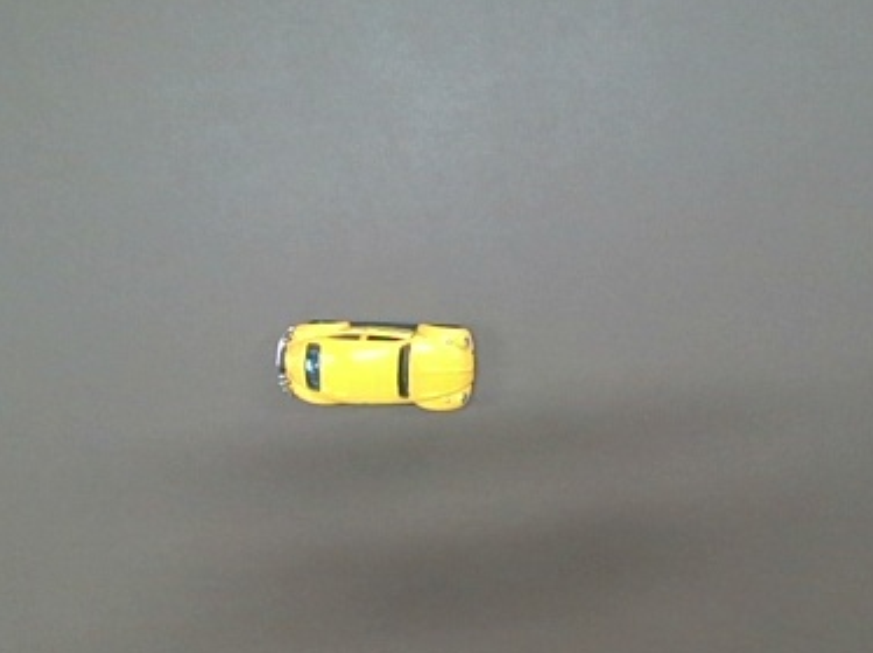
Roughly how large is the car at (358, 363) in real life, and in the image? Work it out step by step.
Physical size ≈ 10.9 cm
Opposite edges: (276, 360), (474, 369)
Size in the image = √((474 - 276)² + (369 - 360)²) = 198 px
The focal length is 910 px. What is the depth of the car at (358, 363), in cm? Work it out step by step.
Depth = focal length × physical size / size in the image = 910 × 10.9 / 198 = 50.1 cm
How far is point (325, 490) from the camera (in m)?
0.535
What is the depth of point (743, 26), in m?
0.478
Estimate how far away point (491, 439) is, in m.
0.527
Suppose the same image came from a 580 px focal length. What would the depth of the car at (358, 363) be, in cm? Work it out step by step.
Depth = focal length × physical size / size in the image = 580 × 10.9 / 198 = 31.9 cm
